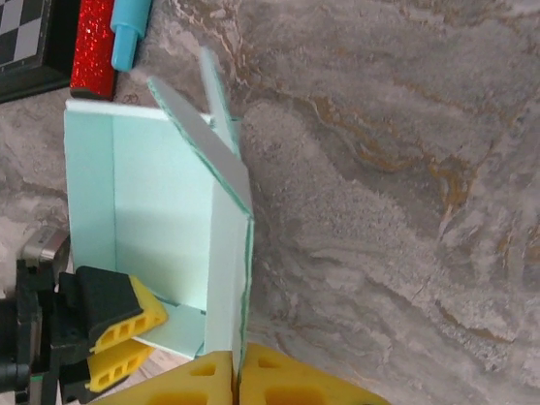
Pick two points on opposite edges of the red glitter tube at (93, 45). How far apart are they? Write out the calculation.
Physical size ~ 3.5 cm
Edges: (76, 45), (112, 45)
Size in the image = 112 - 76 = 36 px
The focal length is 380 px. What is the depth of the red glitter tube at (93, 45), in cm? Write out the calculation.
Depth = focal length * physical size / size in the image = 380 * 3.5 / 36 = 36.9 cm
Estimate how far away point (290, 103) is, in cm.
28.4
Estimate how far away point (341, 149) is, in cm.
26.0
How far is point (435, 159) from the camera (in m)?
0.230
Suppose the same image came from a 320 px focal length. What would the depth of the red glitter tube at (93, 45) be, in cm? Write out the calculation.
Depth = focal length * physical size / size in the image = 320 * 3.5 / 36 = 31.1 cm
